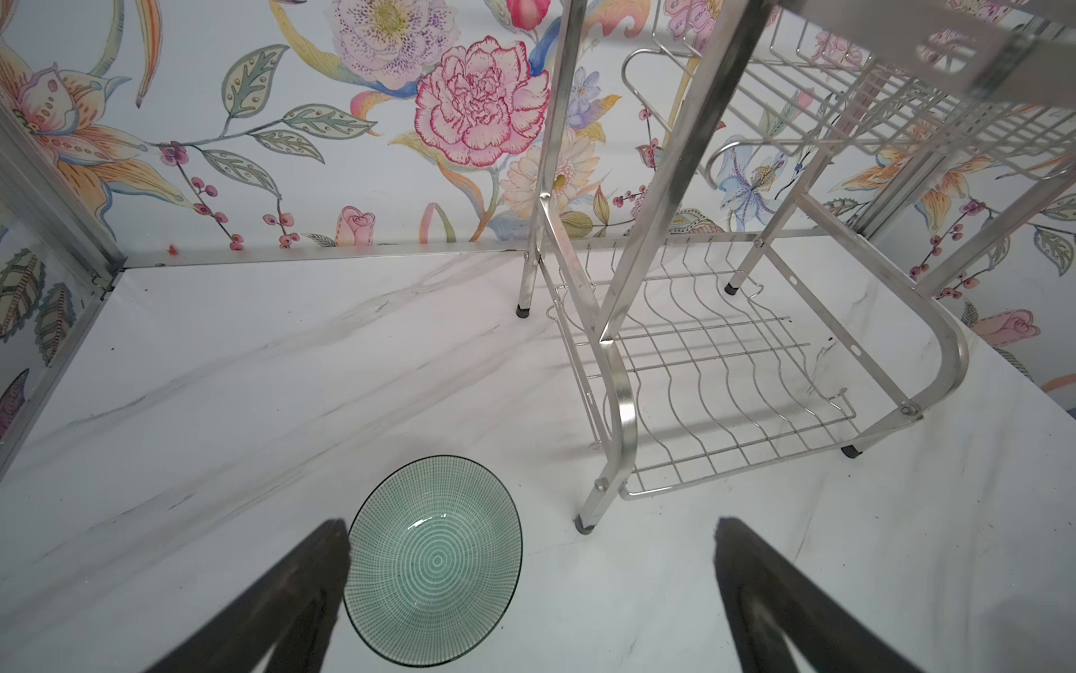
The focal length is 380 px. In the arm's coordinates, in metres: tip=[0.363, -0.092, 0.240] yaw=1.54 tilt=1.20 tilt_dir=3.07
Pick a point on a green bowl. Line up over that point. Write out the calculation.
Green bowl: pixel (435, 536)
Where the gripper would land: (492, 629)
Gap right in the picture ≈ -0.045 m
Gap up in the picture ≈ 0.057 m
Picture right, in the arm's axes = (cos(yaw), sin(yaw)) = (cos(1.54), sin(1.54)) = (0.031, 1.000)
Picture up, in the arm's axes = (-sin(yaw), cos(yaw)) = (-1.000, 0.031)
Move = gap right × picture right + gap up × picture up = -0.045 × (0.031, 1.000) + 0.057 × (-1.000, 0.031) = (-0.058, -0.043) m
Target = tip + move = (0.363, -0.092) + (-0.058, -0.043) = (0.305, -0.135) m
Length of the move = √((-0.058)² + (-0.043)²) = 0.072 m
Already lined up (within 0.02 m)? 0.072 ≥ 0.02, so no
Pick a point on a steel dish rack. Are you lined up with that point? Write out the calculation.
Steel dish rack: pixel (958, 87)
Where the gripper would land: (492, 629)
Gap right in the picture ≈ 0.092 m
Gap up in the picture ≈ 0.073 m
Picture right, in the arm's axes = (cos(yaw), sin(yaw)) = (cos(1.54), sin(1.54)) = (0.031, 1.000)
Picture up, in the arm's axes = (-sin(yaw), cos(yaw)) = (-1.000, 0.031)
Move = gap right × picture right + gap up × picture up = 0.092 × (0.031, 1.000) + 0.073 × (-1.000, 0.031) = (-0.070, 0.094) m
Target = tip + move = (0.363, -0.092) + (-0.070, 0.094) = (0.293, 0.002) m
Length of the move = √((-0.070)² + 0.094²) = 0.117 m
Lined up (within 0.02 m)? 0.117 ≥ 0.02, so no
